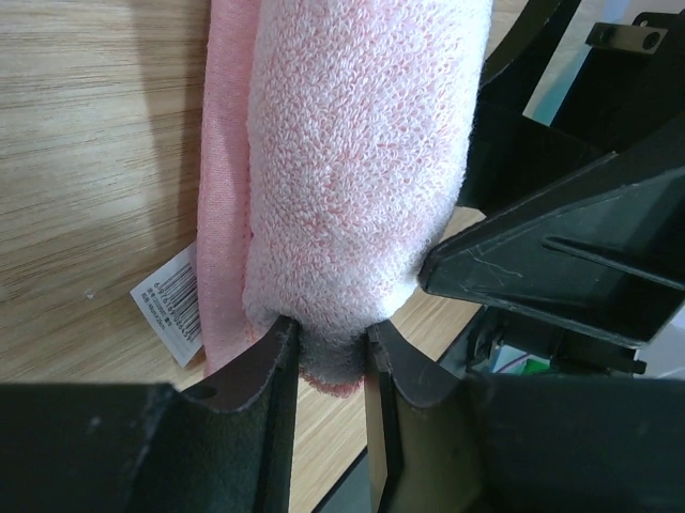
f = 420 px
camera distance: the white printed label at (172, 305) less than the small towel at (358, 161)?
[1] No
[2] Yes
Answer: 1
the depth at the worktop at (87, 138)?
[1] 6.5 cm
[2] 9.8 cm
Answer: 2
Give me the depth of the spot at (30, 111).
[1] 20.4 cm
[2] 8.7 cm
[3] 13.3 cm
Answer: 2
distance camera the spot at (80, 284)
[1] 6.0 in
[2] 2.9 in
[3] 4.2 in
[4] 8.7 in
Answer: 3
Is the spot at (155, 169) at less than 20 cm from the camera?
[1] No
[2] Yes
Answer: 2
